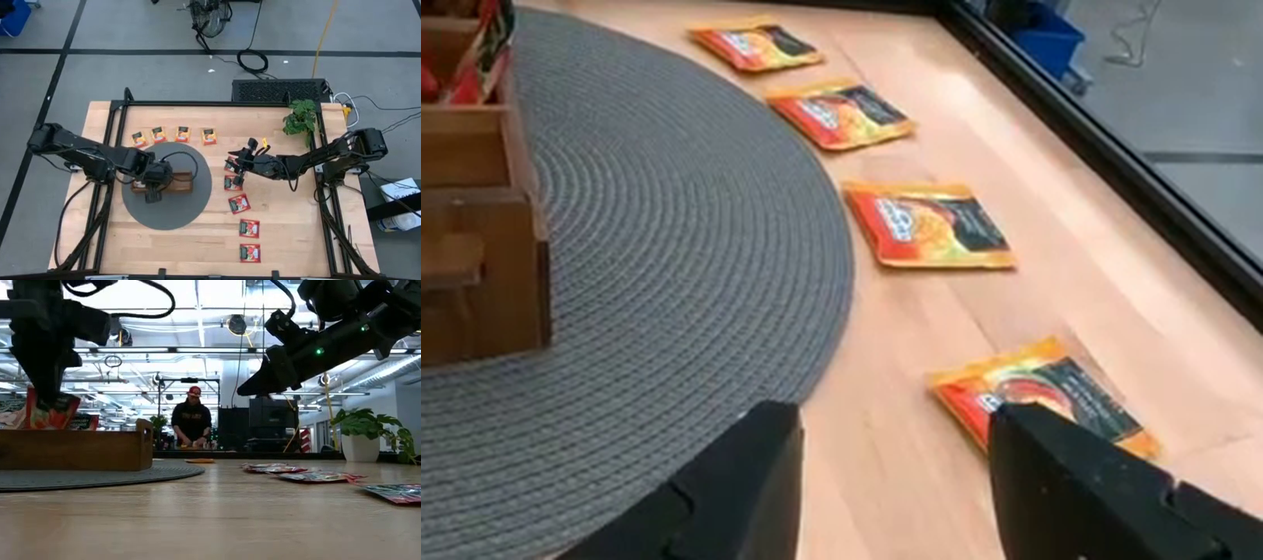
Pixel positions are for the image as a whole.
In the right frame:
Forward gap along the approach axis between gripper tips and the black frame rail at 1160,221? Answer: About 0.311 m along the axis.
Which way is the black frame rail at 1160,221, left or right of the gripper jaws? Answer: That's right.
